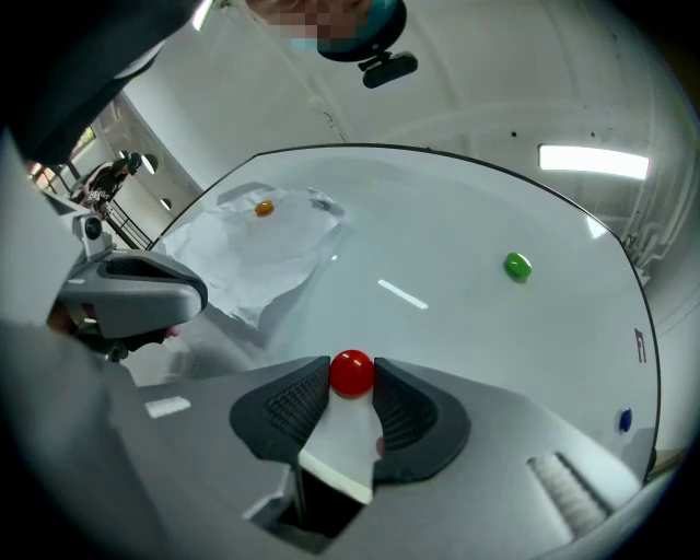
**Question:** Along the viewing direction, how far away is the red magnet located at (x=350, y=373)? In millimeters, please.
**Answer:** 100

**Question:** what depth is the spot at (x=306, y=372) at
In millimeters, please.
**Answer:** 78

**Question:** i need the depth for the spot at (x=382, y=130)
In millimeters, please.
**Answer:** 1741

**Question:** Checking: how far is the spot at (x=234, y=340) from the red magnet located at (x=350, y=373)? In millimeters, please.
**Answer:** 107

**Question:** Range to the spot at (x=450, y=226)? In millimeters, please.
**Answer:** 167

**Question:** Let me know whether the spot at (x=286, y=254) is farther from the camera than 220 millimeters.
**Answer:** No.

